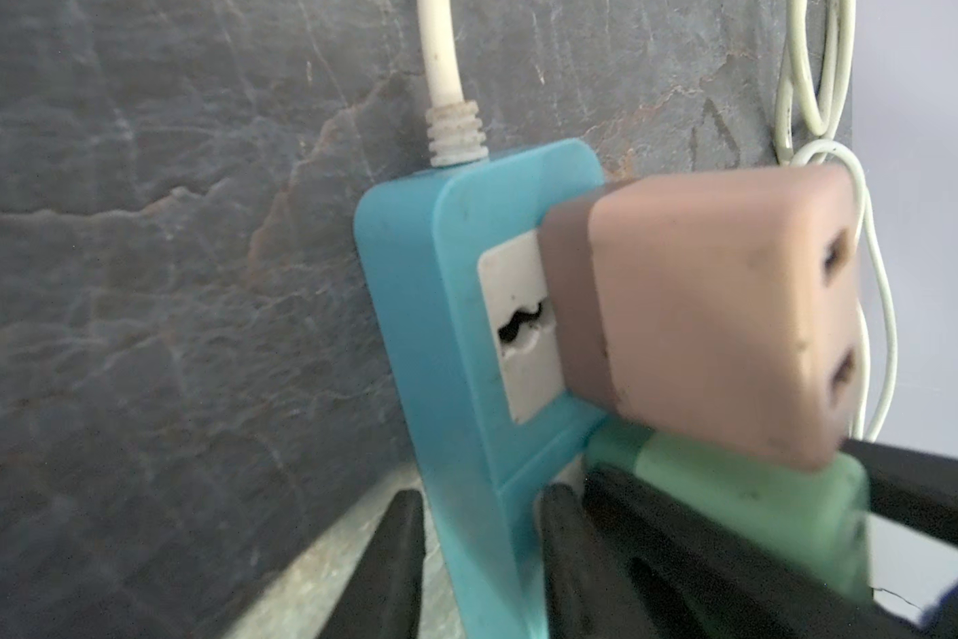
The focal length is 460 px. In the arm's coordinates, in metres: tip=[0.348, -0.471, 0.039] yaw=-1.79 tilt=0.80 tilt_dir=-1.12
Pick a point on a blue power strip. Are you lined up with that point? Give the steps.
Blue power strip: pixel (444, 215)
Going straight down, the gripper lands at: (469, 519)
Offset right in the image ≈ -0.013 m
Offset up in the image ≈ 0.058 m
Image right, in the arm's axes = (cos(yaw), sin(yaw)) = (cos(-1.79), sin(-1.79)) = (-0.217, -0.976)
Image up, in the arm's axes = (-sin(yaw), cos(yaw)) = (0.976, -0.217)
Move = offset right * image right + offset up * image up = -0.013 * (-0.217, -0.976) + 0.058 * (0.976, -0.217) = (0.059, 0.000) m
New position = tip + move = (0.348, -0.471) + (0.059, 0.000) = (0.407, -0.471) m
Length of the move = sqrt(0.059^2 + 0.000^2) = 0.059 m
Lined up (within 0.02 m)? 0.059 >= 0.02, so no
